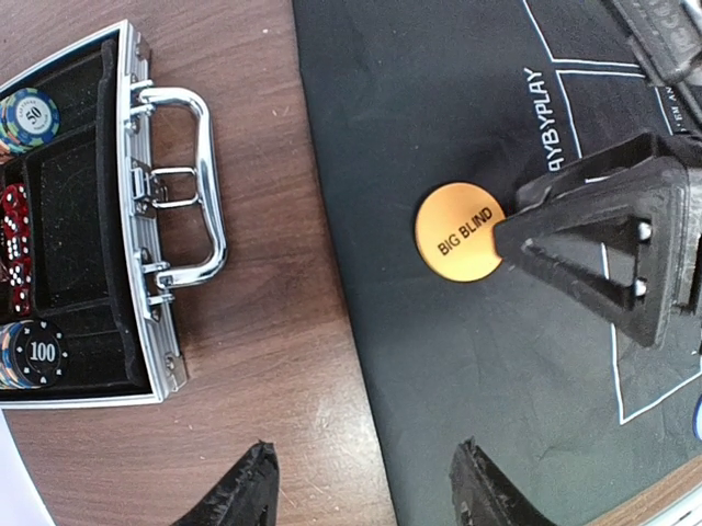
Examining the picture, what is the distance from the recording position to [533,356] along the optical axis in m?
0.180

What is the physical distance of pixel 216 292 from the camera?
0.582ft

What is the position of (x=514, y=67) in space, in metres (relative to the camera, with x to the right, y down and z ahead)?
(0.087, -0.118, 0.175)

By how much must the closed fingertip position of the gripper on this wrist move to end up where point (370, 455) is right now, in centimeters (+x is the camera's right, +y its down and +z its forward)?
(0.4, 4.5, 8.9)

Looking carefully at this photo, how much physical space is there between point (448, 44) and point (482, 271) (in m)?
0.126

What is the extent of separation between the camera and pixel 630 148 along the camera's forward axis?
0.432ft

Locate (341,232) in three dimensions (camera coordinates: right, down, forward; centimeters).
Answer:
(-0.9, -2.0, 17.3)

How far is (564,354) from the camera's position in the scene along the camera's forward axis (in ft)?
0.595

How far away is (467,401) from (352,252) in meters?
0.096

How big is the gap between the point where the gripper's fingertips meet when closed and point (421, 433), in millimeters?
91

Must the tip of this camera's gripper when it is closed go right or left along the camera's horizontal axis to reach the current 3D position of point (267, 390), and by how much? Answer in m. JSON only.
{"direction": "left", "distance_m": 0.049}

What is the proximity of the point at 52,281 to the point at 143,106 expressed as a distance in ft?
0.384

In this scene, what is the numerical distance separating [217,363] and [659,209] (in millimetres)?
200

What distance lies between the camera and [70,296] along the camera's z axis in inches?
6.62

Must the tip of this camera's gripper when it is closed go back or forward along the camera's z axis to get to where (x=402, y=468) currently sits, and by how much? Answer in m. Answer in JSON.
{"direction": "forward", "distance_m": 0.079}

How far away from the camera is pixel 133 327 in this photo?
14.3 cm

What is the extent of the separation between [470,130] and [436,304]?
0.091m

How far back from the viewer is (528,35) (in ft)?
0.573

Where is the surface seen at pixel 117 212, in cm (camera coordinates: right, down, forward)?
(-11.1, -2.9, 14.2)

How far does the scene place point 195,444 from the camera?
0.589 feet

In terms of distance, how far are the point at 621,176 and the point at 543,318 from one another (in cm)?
10.0

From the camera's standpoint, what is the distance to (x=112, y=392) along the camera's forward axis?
14.9 cm
